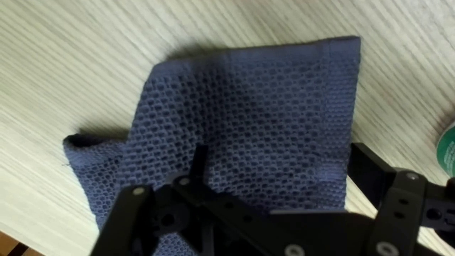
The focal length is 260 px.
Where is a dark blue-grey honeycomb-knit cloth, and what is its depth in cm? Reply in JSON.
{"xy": [256, 107], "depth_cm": 15.9}
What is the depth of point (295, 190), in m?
0.162
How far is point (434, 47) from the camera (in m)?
0.136
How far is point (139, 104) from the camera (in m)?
0.153
